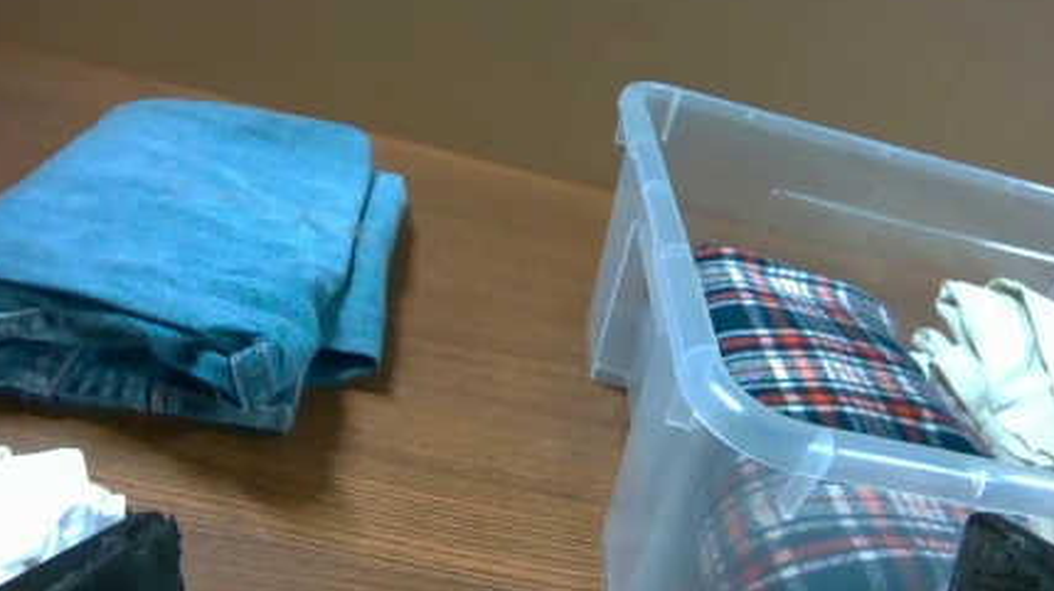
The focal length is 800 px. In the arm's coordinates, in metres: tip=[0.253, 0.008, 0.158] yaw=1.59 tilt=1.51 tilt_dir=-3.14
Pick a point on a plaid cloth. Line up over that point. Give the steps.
Plaid cloth: at (821, 579)
Where the gripper would land: below the picture
Offset right in the picture ≈ 0.100 m
Offset up in the picture ≈ 0.091 m
Picture right, in the arm's axes = (cos(yaw), sin(yaw)) = (cos(1.59), sin(1.59)) = (-0.019, 1.000)
Picture up, in the arm's axes = (-sin(yaw), cos(yaw)) = (-1.000, -0.019)
Move = offset right × picture right + offset up × picture up = 0.100 × (-0.019, 1.000) + 0.091 × (-1.000, -0.019) = (-0.093, 0.098) m
Target = tip + move = (0.253, 0.008) + (-0.093, 0.098) = (0.160, 0.106) m
Distance to move = √((-0.093)² + 0.098²) = 0.135 m
Lined up before the move (within 0.02 m)? 0.135 ≥ 0.02, so no
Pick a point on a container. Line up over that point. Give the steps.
Container: at (885, 217)
Where the gripper would land: below the picture
Offset right in the picture ≈ 0.203 m
Offset up in the picture ≈ 0.345 m
Picture right, in the arm's axes = (cos(yaw), sin(yaw)) = (cos(1.59), sin(1.59)) = (-0.019, 1.000)
Picture up, in the arm's axes = (-sin(yaw), cos(yaw)) = (-1.000, -0.019)
Move = offset right × picture right + offset up × picture up = 0.203 × (-0.019, 1.000) + 0.345 × (-1.000, -0.019) = (-0.349, 0.196) m
Target = tip + move = (0.253, 0.008) + (-0.349, 0.196) = (-0.096, 0.204) m
Distance to move = √((-0.349)² + 0.196²) = 0.400 m
Lined up before the move (within 0.02 m)? 0.400 ≥ 0.02, so no
